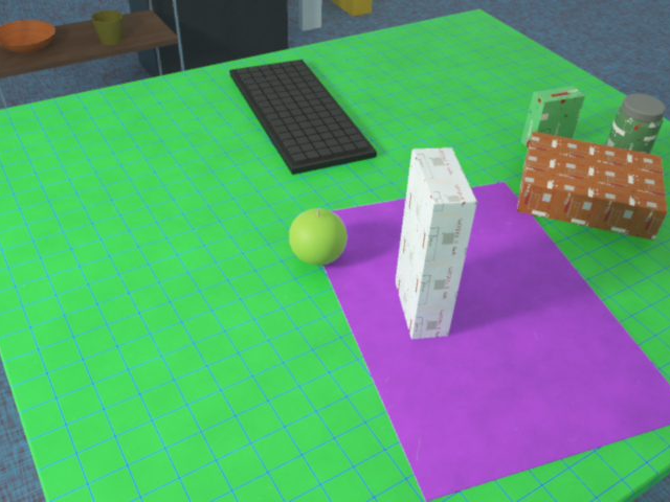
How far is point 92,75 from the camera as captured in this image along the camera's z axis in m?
2.625

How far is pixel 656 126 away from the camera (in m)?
0.940

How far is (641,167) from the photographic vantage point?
2.969 feet

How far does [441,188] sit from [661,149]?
594 mm

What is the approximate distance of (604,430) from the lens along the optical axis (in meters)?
0.650

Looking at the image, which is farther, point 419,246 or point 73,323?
point 73,323

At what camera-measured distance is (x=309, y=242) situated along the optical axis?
0.771m

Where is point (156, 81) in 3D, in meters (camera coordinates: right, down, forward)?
(-0.291, -0.278, 1.130)

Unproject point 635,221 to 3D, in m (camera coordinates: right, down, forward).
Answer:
(0.388, -0.039, 0.856)

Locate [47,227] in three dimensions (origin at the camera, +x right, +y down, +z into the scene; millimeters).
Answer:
(-350, -29, 851)

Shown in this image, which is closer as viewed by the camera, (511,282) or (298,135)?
(511,282)

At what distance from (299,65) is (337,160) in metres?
0.280

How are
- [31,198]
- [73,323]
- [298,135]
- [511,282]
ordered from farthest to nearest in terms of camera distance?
[298,135]
[31,198]
[511,282]
[73,323]

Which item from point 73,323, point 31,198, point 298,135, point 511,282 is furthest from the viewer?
point 298,135

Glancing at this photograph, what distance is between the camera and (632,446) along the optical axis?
0.640m

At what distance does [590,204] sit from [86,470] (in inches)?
25.75

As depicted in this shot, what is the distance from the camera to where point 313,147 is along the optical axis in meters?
0.972

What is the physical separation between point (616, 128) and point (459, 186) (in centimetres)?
46.9

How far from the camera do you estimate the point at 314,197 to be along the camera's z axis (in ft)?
3.000

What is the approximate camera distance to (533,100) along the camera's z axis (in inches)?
38.71

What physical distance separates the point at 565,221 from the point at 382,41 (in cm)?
57.2

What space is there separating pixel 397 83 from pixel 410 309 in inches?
22.04

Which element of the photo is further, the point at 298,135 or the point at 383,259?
the point at 298,135
